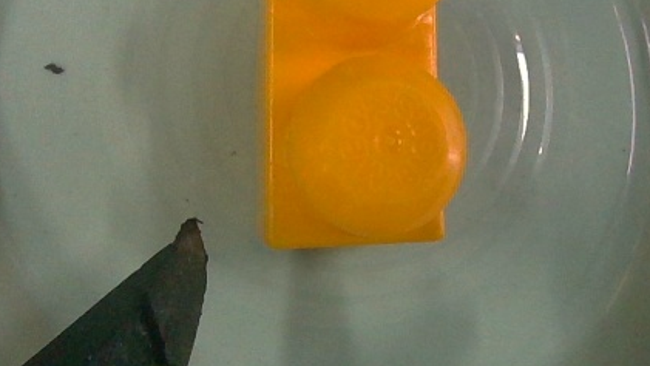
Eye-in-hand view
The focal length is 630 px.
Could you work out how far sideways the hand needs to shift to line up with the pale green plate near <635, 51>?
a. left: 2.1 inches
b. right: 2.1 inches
b
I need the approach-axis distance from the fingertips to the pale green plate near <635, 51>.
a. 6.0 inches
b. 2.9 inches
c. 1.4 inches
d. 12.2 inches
b
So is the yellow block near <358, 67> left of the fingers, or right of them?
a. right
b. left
b
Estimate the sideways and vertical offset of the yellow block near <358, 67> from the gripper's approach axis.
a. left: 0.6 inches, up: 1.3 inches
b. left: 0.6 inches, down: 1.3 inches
a
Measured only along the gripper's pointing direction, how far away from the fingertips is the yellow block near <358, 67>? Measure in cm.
0.7 centimeters.
